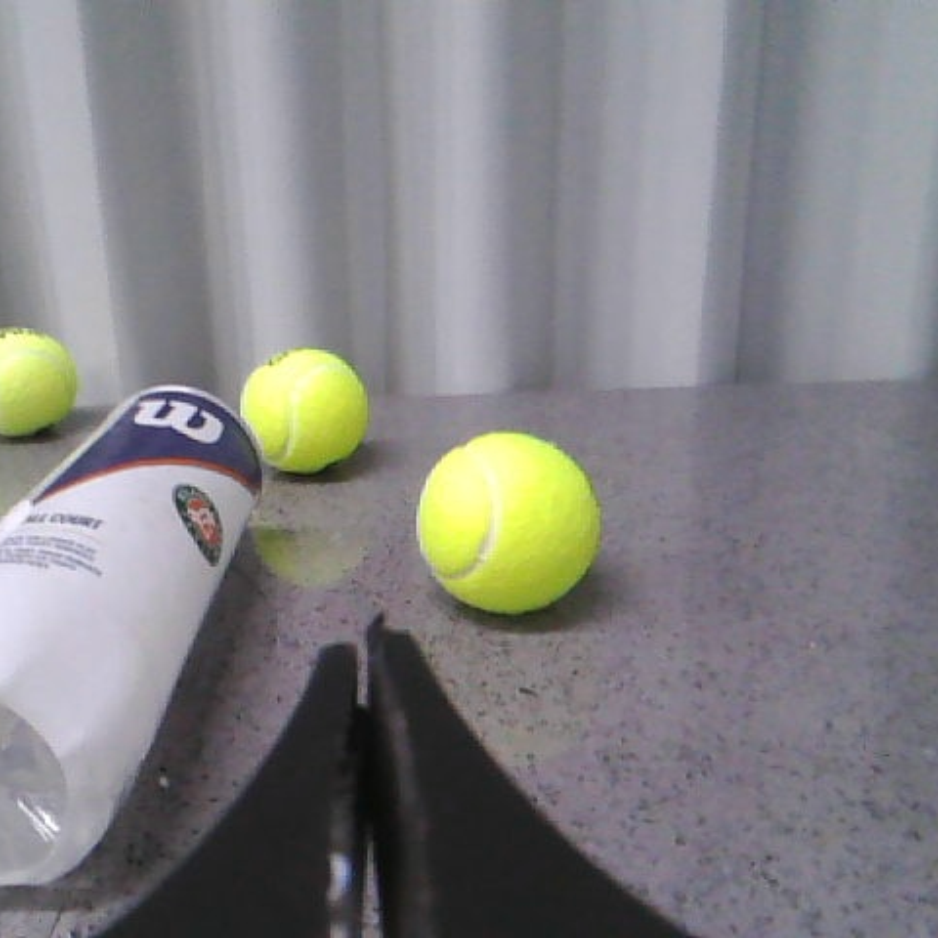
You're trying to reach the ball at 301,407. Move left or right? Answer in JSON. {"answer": "left"}
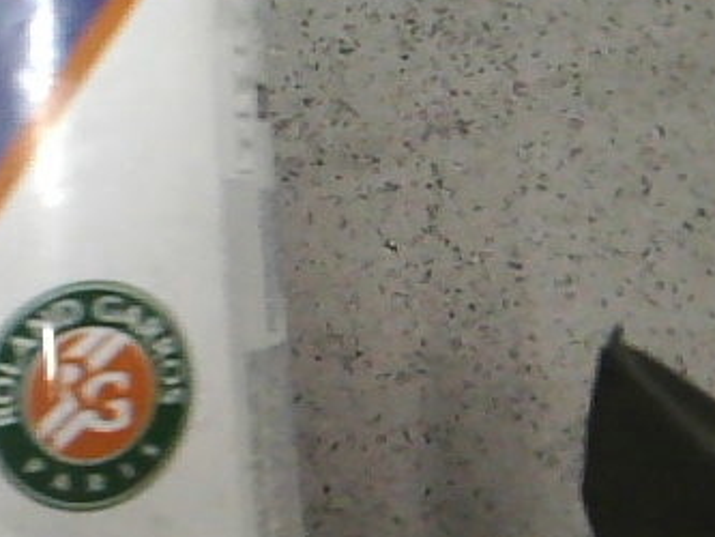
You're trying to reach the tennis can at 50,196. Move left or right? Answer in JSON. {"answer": "left"}
